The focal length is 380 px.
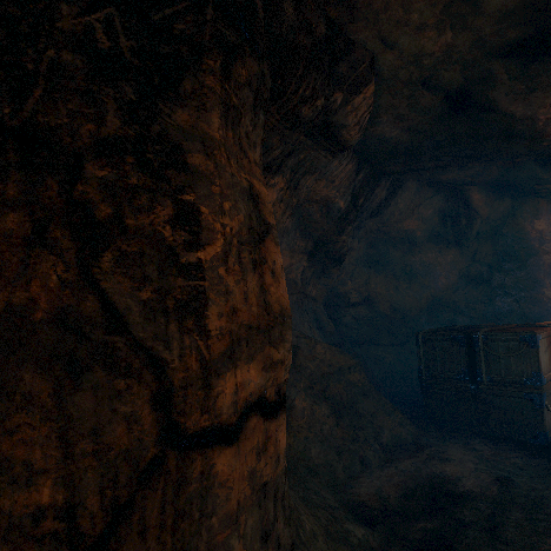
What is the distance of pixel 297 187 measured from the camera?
575 cm

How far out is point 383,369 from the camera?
9.31m

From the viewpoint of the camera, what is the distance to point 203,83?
2200mm

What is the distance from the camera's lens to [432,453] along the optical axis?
5.39m

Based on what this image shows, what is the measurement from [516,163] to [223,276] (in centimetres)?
830

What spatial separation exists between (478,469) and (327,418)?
2097 mm

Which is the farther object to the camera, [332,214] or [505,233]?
[505,233]

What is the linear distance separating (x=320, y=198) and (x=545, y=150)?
3.67 m

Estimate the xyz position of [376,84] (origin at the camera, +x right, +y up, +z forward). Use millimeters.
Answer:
(1343, 2518, 4955)

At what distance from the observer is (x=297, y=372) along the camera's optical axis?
6082 mm

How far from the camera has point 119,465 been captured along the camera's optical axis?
1618mm

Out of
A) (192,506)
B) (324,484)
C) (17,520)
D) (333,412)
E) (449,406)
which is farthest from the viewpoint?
(449,406)

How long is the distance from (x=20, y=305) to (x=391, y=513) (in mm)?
4164

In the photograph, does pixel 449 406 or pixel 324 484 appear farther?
pixel 449 406

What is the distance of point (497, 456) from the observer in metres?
5.21

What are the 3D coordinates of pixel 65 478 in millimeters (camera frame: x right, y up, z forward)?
(-843, -823, 1561)

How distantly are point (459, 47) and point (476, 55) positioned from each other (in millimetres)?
305

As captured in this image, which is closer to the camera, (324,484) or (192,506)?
(192,506)

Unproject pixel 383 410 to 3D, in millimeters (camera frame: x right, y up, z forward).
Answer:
(1830, -2280, 6194)

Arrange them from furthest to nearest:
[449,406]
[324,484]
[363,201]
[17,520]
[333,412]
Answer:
[363,201] > [449,406] > [333,412] > [324,484] > [17,520]

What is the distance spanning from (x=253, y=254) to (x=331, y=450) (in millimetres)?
3817

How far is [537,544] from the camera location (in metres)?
3.17

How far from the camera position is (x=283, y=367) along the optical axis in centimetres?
241
